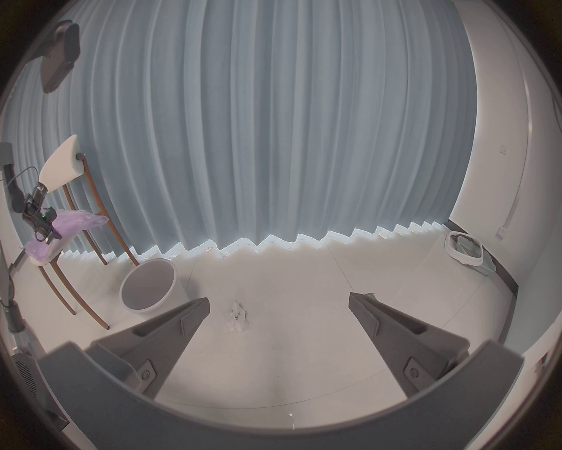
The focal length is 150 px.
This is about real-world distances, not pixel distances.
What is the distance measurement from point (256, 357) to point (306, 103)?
94.6 centimetres

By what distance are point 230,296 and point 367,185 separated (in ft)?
2.896

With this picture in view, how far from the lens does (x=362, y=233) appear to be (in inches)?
39.41

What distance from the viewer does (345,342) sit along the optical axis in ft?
1.452

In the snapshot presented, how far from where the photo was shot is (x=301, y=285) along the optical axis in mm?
678

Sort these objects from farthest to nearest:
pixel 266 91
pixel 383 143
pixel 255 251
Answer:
pixel 255 251, pixel 383 143, pixel 266 91

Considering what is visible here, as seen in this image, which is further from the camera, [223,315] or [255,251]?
[255,251]

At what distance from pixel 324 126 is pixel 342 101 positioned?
0.444 feet

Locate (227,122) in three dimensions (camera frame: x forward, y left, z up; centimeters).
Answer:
(54.0, 22.2, 43.2)

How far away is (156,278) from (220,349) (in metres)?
0.365

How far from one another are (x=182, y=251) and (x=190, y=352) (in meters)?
0.606

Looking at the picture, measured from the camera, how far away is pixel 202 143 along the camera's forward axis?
0.520 m

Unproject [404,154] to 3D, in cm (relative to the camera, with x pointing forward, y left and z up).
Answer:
(62.2, -65.4, 38.3)

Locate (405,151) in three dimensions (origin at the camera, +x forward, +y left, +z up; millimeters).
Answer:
(611, -659, 398)

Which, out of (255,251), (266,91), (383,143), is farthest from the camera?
(255,251)

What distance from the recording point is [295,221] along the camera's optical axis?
817mm

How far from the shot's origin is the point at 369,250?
0.853 m

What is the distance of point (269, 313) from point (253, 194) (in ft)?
1.703

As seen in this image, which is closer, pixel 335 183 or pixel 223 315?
pixel 223 315

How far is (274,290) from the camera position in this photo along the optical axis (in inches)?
25.89

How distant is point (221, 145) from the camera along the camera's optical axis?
571 mm

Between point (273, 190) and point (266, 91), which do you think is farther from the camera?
point (273, 190)

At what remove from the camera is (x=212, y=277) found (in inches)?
27.63
